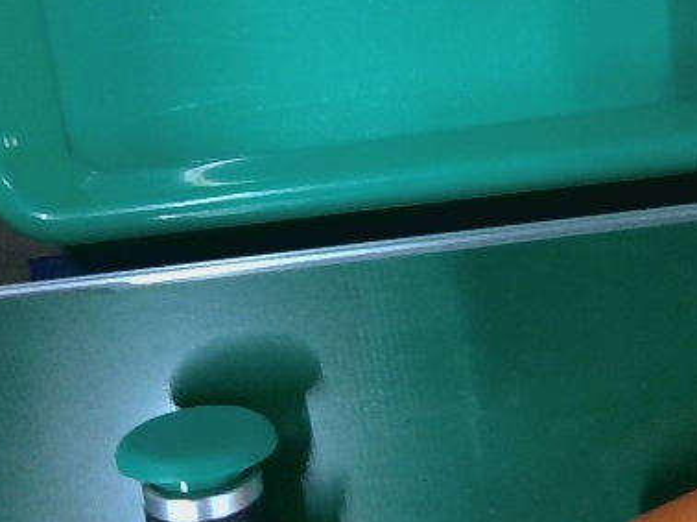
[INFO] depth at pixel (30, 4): 28.7 centimetres
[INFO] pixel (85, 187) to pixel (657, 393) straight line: 18.9 centimetres
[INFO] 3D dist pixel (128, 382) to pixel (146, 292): 2.6 centimetres
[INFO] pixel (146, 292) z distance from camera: 22.9 centimetres
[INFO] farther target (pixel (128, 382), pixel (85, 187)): pixel (85, 187)
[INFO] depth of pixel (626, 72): 26.0 centimetres
